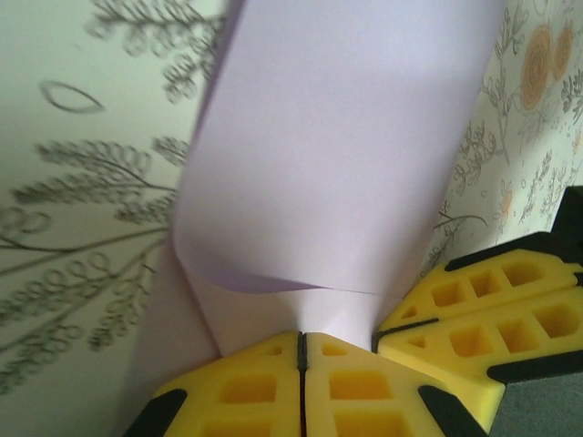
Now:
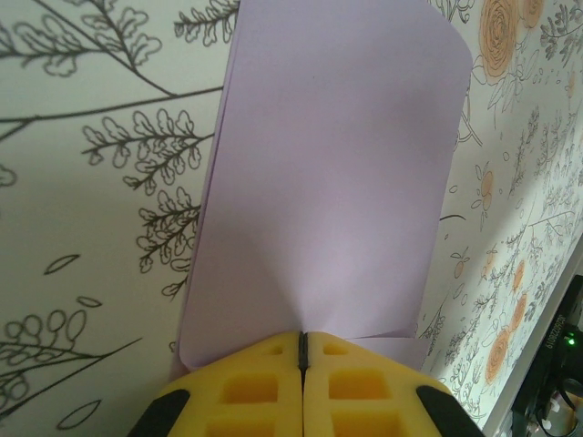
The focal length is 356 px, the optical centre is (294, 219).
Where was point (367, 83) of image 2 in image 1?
[447, 73]
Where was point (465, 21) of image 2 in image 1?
[515, 53]
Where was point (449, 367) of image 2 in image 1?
hidden
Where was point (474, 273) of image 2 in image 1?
hidden
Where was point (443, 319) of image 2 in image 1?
hidden
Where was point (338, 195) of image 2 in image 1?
[412, 156]
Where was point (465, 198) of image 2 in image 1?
[490, 207]
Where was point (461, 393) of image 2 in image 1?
hidden
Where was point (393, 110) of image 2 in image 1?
[458, 103]
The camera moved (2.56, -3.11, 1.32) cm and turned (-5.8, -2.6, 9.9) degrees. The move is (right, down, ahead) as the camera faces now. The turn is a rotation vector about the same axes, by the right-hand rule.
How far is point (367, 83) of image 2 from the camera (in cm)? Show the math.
Same point in image 1: (447, 73)
Lens distortion: small
Without the rotation = (447, 73) rotated by (5.8, 2.6, -9.9) degrees = (442, -2)
Disparity in y = -2 - 83 = -85 px
Pixels from centre = -2 - 219 = -221 px
Depth = (focal length × move down - pixels from centre × move ahead) / disparity = (356 × (-3.11) - (-221) × 1.32) / (-85) = (-1107.16 - (-291.72)) / (-85) = -815.44 / (-85) = 9.6 cm
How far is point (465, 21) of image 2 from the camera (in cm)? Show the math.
Same point in image 1: (515, 53)
Lens distortion: small
Without the rotation = (515, 53) rotated by (5.8, 2.6, -9.9) degrees = (514, -40)
Disparity in y = -40 - 21 = -61 px
Pixels from centre = -40 - 219 = -259 px
Depth = (focal length × move down - pixels from centre × move ahead) / disparity = (356 × (-3.11) - (-259) × 1.32) / (-61) = (-1107.16 - (-341.88)) / (-61) = -765.28 / (-61) = 12.5 cm
